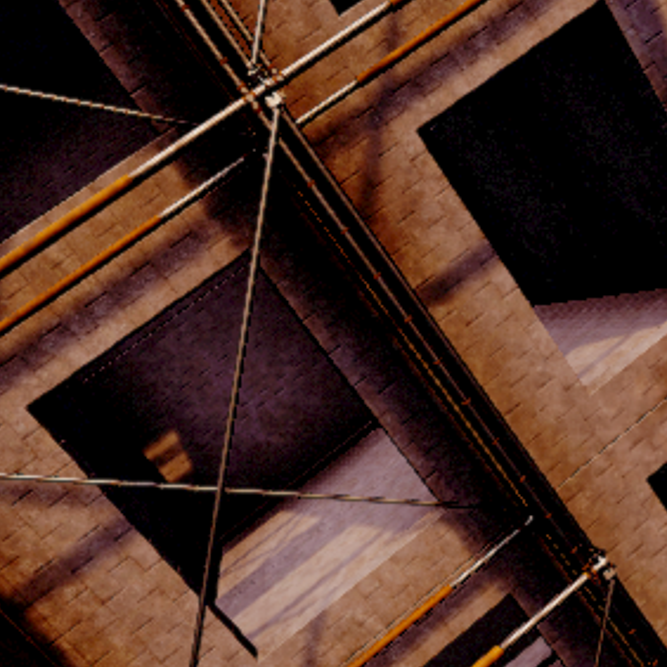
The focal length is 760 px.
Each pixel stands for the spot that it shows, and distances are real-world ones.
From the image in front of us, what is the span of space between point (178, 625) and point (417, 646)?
2181mm

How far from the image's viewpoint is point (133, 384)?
14.5 metres

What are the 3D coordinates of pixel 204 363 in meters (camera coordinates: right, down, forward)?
(-2.29, 0.64, 14.67)

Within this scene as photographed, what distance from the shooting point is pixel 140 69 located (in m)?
6.76

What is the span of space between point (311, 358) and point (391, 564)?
820 centimetres

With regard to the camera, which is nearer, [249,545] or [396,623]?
[396,623]

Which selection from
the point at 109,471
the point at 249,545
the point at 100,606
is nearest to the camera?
the point at 100,606

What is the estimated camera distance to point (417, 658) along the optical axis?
6878mm

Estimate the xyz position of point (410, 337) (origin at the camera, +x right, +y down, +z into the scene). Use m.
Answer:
(0.65, 0.05, 6.29)

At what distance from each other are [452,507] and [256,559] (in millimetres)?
5949

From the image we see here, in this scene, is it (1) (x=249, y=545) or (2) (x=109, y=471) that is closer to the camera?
(2) (x=109, y=471)

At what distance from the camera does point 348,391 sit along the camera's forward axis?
1492 cm

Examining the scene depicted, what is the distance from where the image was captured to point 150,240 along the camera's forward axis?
22.1ft

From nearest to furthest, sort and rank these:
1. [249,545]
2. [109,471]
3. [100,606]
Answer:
[100,606] < [109,471] < [249,545]

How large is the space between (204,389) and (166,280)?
26.6 ft

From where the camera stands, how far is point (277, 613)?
8.86 metres

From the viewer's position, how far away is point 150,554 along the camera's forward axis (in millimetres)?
6674

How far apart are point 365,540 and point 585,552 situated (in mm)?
3974

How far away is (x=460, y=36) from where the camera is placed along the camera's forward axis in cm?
704

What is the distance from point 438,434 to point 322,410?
8.02 m

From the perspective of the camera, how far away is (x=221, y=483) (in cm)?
497

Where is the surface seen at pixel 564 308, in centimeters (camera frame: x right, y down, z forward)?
(410, -42, 1317)
